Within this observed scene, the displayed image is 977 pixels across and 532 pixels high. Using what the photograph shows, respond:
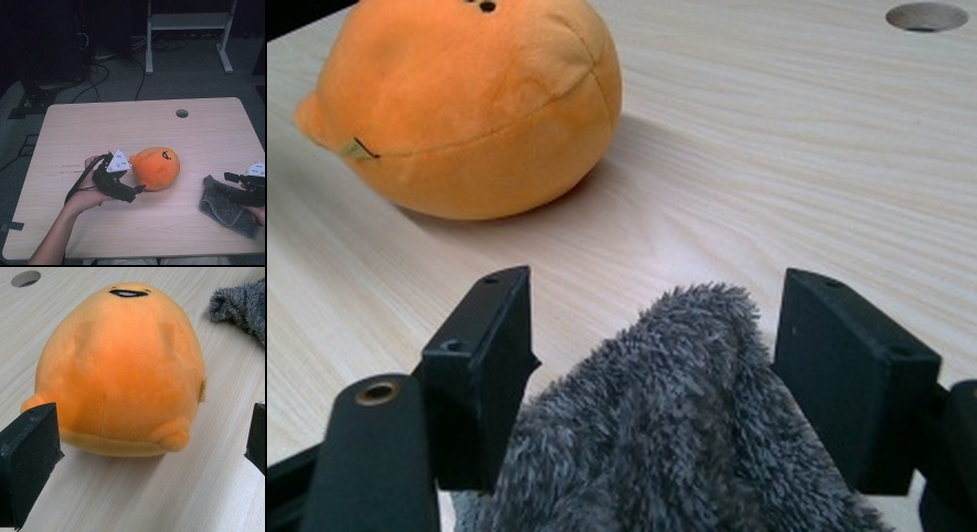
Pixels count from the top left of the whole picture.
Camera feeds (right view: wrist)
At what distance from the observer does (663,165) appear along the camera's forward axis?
10.36 inches

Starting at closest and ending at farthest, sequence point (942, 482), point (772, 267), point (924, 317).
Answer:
point (942, 482), point (924, 317), point (772, 267)

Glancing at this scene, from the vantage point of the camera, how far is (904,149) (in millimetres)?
246

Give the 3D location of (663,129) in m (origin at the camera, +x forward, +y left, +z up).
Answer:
(0.286, -0.024, 0.081)

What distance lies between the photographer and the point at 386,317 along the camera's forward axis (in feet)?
0.705

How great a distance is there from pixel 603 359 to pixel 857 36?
1.016 ft

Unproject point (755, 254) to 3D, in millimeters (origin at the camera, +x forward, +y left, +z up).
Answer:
(212, -58, 5)

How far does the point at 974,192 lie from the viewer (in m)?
0.220

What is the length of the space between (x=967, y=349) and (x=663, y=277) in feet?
0.369

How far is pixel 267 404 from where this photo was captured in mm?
191

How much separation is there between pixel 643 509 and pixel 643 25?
37.8 cm

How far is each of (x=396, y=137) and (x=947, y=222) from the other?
0.767 feet

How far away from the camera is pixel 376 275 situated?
0.234 metres

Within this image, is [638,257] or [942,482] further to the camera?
[638,257]

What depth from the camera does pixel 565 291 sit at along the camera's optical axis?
212mm

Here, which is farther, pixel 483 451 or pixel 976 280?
pixel 976 280

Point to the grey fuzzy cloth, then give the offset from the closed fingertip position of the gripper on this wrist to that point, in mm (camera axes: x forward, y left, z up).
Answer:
(672, 433), offset (2, -6, -33)

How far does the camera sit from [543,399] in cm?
15.0
